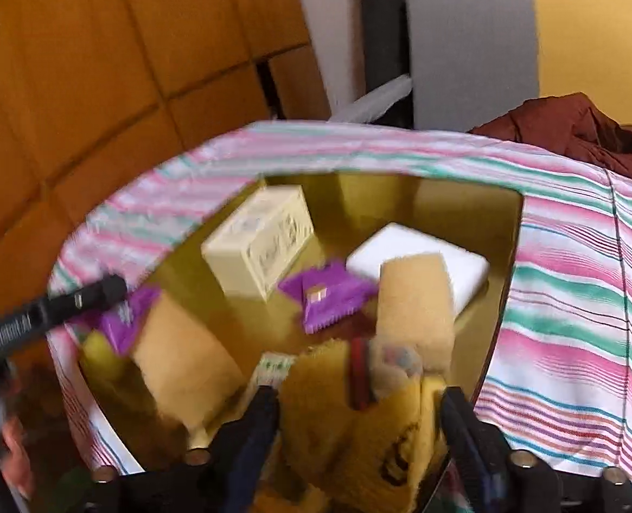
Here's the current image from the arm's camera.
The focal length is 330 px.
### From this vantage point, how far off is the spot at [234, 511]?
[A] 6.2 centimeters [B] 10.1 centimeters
A

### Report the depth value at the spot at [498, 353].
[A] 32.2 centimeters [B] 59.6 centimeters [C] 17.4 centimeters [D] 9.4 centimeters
C

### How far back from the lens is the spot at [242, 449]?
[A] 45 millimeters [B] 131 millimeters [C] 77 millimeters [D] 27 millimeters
C

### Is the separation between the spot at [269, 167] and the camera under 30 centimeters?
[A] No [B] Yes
A

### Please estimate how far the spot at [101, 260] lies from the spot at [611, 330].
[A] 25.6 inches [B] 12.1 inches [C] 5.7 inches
A

